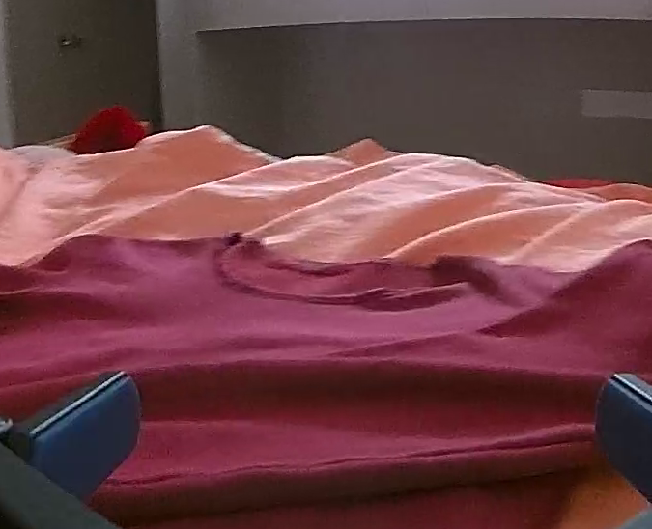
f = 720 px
Q1. Guess how far point x=406, y=461 is from the lens. A rough figure will do.
A1. 19 centimetres

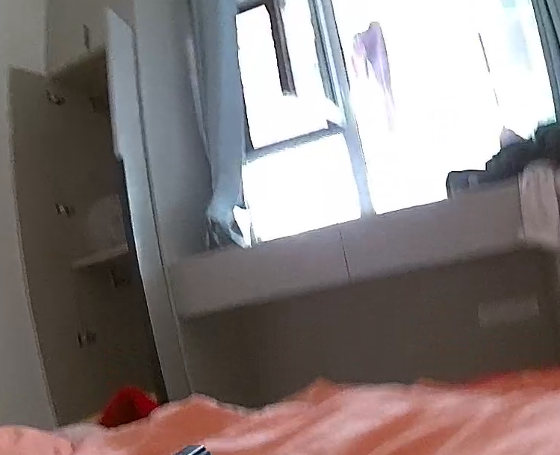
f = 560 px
Q2. Guess how far point x=244, y=202 is from the lens. A rough figure will do.
A2. 236 centimetres

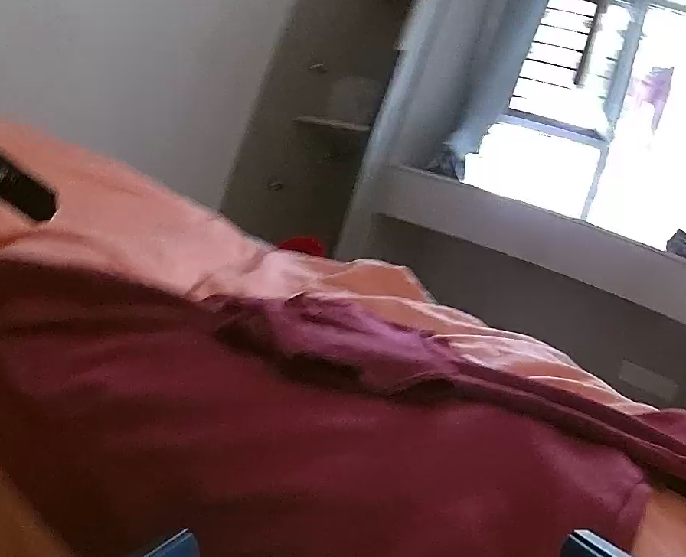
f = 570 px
Q3. Guess how far point x=549, y=316 is from the lens. A rough figure will do.
A3. 221 centimetres

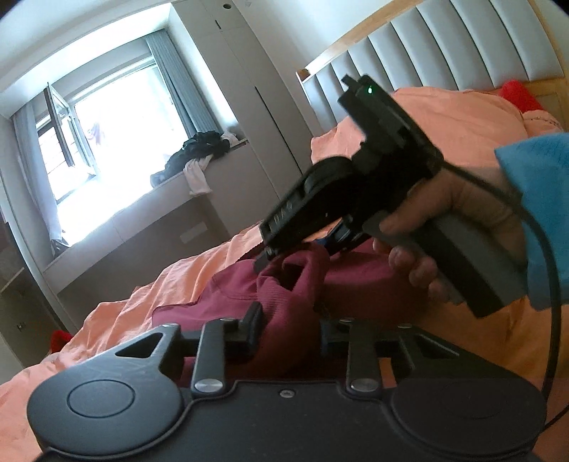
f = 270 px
Q4. Guess how far point x=152, y=267 is from the lens. A rough figure will do.
A4. 200 centimetres

